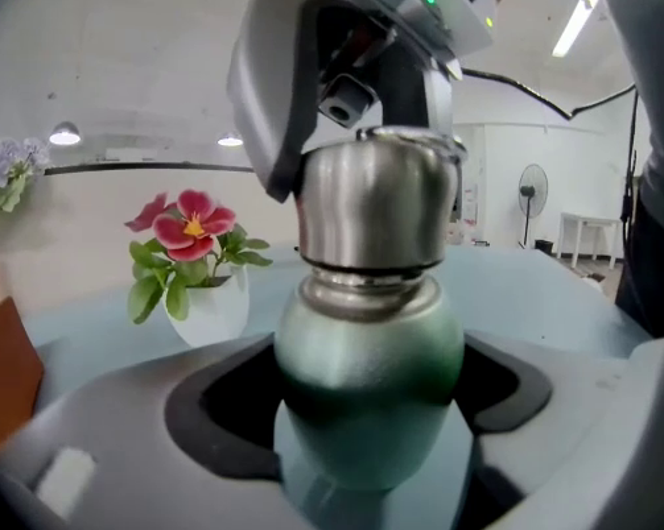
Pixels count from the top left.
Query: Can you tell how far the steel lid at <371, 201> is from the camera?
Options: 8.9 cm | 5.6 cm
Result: 5.6 cm
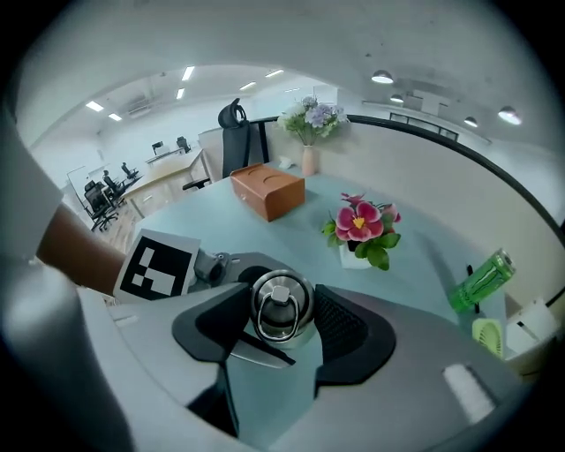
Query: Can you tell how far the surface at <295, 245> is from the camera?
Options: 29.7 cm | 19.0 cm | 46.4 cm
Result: 29.7 cm
